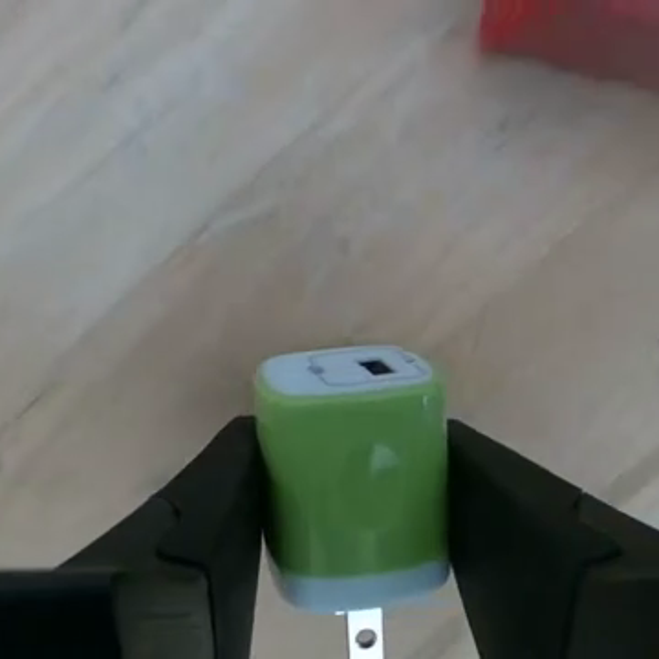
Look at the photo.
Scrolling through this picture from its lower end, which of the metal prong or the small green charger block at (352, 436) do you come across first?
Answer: the metal prong
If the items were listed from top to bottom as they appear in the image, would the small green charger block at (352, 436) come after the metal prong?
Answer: no
